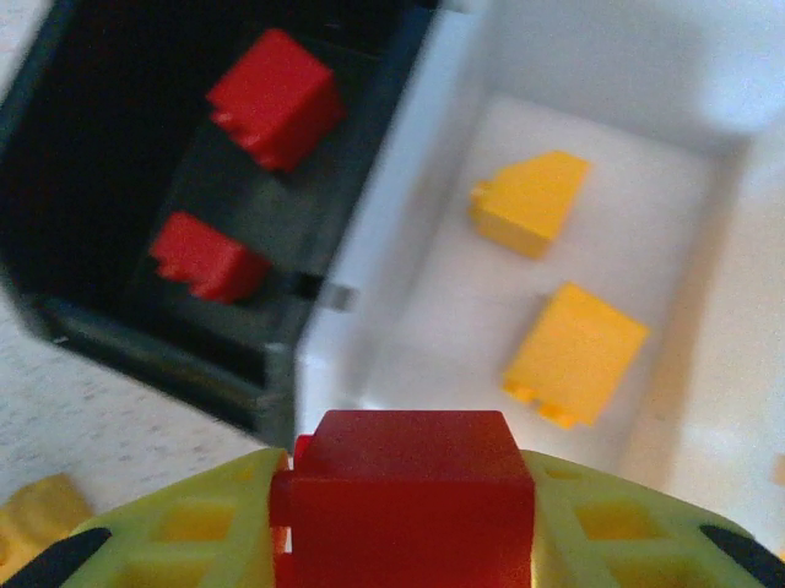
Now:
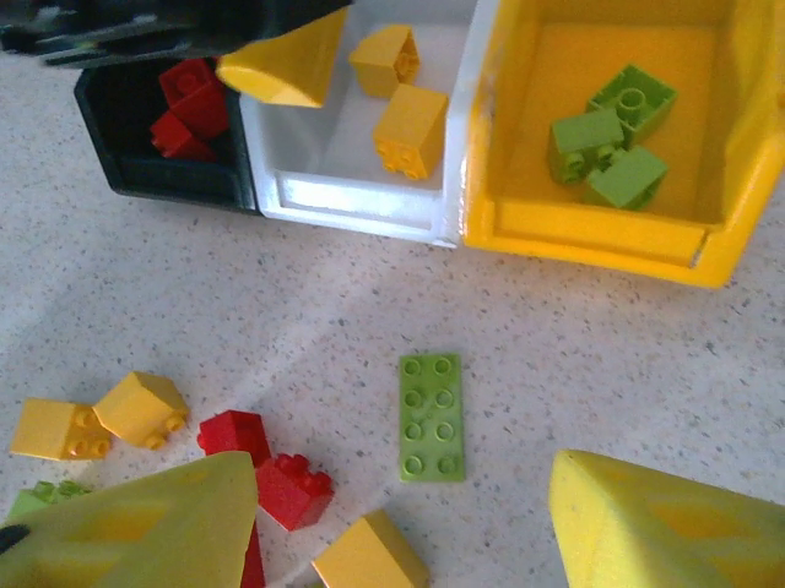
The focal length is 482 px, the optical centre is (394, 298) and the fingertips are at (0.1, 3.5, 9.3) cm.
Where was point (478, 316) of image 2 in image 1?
out of view
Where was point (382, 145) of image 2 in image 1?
[520, 387]
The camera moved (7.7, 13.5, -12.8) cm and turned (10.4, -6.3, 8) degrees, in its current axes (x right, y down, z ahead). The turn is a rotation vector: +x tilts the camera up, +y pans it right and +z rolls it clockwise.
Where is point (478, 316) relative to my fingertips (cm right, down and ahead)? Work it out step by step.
In image 1: out of view, so can't triangulate
Estimated depth ≈ 26.2 cm
Right of the camera = (x - centre x) · depth / focal length = (478 - 394) · 26.2 / 482 = 4.6 cm
Down from the camera = (y - centre y) · depth / focal length = (316 - 298) · 26.2 / 482 = 1.0 cm
From the fingertips = (right, down, depth) - fingertips = (4.6, 1.0, 26.2) - (0.1, 3.5, 9.3) = (4.5, -2.5, 16.9) cm
Between the fingers? no
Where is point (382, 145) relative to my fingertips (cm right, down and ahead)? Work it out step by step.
In image 1: (520, 387)
Lens distortion: small
Without the rotation = (520, 387) rotated by (-10.4, 6.3, -8) degrees = (605, 462)
Parallax in y = 462 - 145 = 317 px
Pixels from centre = 462 - 298 = 164 px
Depth = (focal length · move down - pixels from centre · move ahead) / parallax = (482 · 13.5 - 164 · (-12.8)) / 317 = (6507 - (-2099.2)) / 317 = 8606.2 / 317 = 27.1 cm
Right of the camera = (x - centre x) · depth / focal length = (382 - 394) · 27.1 / 482 = -0.7 cm
Down from the camera = (y - centre y) · depth / focal length = (145 - 298) · 27.1 / 482 = -8.6 cm
From the fingertips = (right, down, depth) - fingertips = (-0.7, -8.6, 27.1) - (0.1, 3.5, 9.3) = (-0.8, -12.1, 17.8) cm
Between the fingers? no
